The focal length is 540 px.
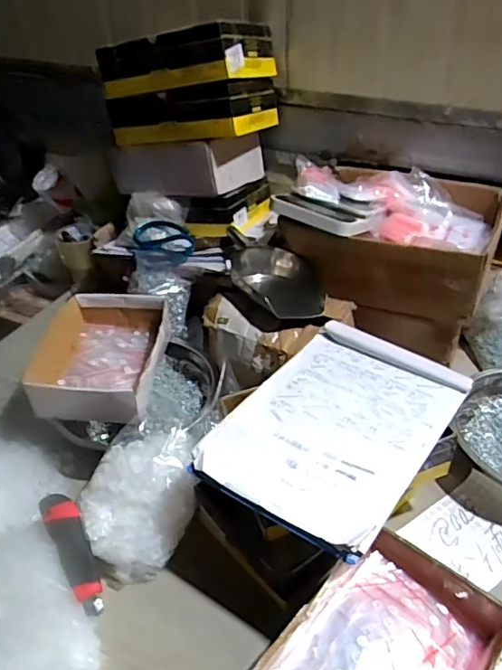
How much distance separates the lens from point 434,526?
668 mm

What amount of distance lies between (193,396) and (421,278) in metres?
0.393

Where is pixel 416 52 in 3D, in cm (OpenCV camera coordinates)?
(26.8, -44.7, 89.6)

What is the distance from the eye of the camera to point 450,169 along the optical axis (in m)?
0.962

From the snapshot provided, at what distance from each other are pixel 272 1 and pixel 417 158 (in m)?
0.350

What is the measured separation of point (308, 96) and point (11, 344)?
717 mm

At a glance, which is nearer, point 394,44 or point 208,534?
point 208,534

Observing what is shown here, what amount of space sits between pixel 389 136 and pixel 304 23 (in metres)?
0.230

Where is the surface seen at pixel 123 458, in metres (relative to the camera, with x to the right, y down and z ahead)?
(-0.162, 0.161, 0.684)

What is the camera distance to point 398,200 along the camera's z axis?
907 mm

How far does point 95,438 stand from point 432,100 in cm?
75.8

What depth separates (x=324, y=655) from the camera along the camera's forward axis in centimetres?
50.1

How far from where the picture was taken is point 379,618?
52.4cm

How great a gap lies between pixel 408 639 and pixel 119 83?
912 millimetres

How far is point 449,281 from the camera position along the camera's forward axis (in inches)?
30.57

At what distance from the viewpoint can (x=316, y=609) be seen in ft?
1.748

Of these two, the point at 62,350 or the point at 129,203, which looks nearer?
the point at 62,350

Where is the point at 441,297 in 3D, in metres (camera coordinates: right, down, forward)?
(0.289, -0.054, 0.800)

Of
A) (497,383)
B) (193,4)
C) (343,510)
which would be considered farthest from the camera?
(193,4)

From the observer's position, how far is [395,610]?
1.750 ft

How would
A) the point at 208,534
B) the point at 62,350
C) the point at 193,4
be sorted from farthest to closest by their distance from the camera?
1. the point at 193,4
2. the point at 62,350
3. the point at 208,534

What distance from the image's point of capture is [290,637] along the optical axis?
20.06 inches
